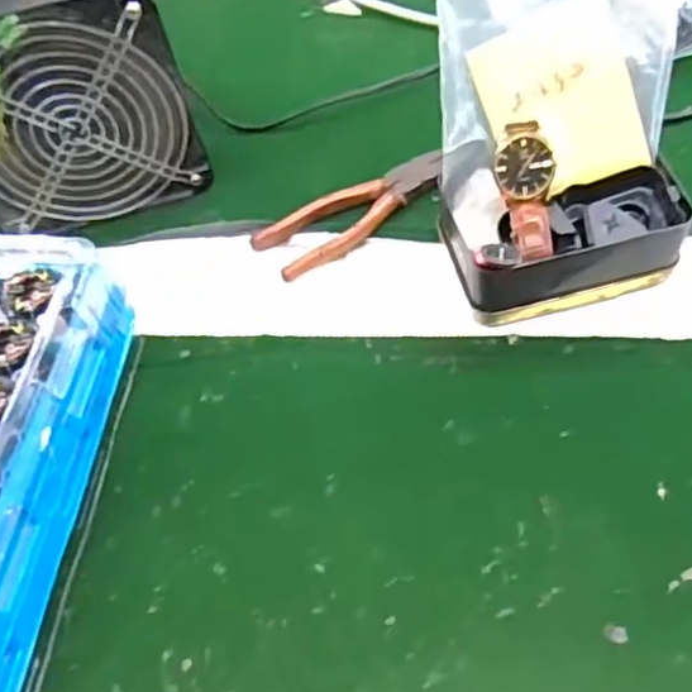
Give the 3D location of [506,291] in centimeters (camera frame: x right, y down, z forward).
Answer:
(9.9, -3.1, 45.5)

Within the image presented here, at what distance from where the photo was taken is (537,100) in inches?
18.19

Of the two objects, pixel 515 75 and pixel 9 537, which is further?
pixel 515 75

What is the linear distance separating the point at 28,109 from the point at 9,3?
0.056 meters

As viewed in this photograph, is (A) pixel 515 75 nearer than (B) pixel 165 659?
No

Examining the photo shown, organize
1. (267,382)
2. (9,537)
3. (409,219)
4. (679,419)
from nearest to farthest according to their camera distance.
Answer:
(9,537) < (679,419) < (267,382) < (409,219)

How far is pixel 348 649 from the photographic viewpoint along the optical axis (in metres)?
0.365

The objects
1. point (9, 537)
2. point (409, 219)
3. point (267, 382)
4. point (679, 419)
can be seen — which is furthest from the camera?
point (409, 219)

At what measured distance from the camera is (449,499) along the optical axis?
40.7cm

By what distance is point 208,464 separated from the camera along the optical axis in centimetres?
44.0

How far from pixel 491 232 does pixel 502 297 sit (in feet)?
0.179

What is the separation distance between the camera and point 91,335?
43.4 centimetres

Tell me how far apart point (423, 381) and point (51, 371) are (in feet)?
0.680

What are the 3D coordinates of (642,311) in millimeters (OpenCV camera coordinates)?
(202, -22, 497)

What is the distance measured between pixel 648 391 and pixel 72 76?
39.6cm

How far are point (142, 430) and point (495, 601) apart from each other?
231mm

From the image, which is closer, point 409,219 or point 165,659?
point 165,659

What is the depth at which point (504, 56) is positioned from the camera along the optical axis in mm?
457

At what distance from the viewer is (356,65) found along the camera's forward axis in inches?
25.24

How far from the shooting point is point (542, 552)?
1.249 ft

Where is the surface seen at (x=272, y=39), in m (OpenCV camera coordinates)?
(-0.060, -0.260, 0.695)

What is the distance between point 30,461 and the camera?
38.3 centimetres

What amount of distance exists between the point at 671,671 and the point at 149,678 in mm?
262
